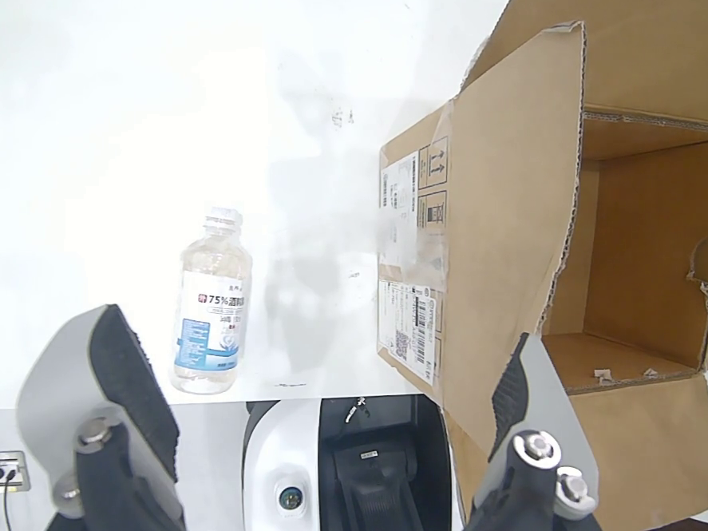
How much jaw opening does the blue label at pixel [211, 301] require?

58 millimeters

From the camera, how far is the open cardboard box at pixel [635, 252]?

431 millimeters

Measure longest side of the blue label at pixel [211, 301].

91 millimeters

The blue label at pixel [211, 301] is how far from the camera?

352 millimeters

